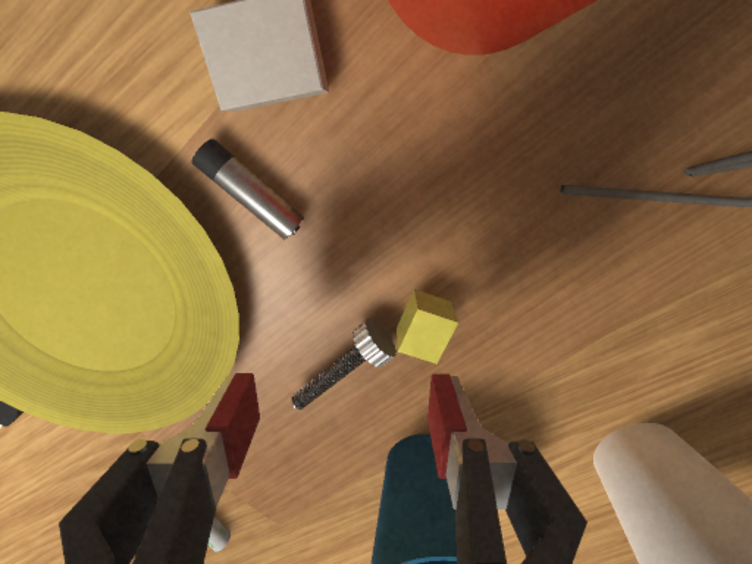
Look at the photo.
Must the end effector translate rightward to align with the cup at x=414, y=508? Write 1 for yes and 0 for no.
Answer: 1
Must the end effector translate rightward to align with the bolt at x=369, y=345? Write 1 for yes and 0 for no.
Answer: 1
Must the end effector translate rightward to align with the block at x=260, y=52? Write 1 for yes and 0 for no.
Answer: 0
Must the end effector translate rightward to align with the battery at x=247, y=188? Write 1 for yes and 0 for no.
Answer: 0
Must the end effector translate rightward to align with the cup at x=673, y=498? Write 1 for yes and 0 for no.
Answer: 1
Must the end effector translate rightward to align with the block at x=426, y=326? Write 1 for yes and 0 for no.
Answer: 1
